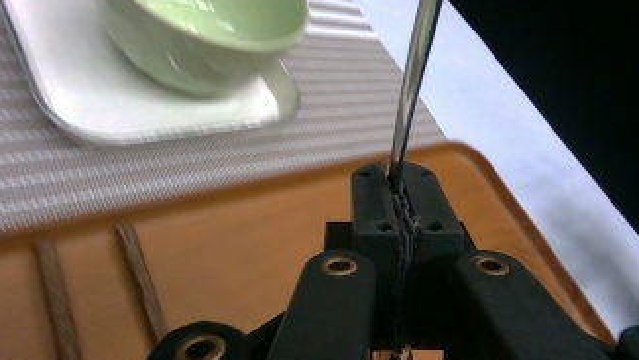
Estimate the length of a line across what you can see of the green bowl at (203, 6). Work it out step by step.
Real span: about 10.8 cm
Opposite edges: (105, 22), (305, 22)
Span in pixels = 305 - 105 = 200 px
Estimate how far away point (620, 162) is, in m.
1.04
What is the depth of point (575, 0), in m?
1.10
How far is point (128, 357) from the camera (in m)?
0.17
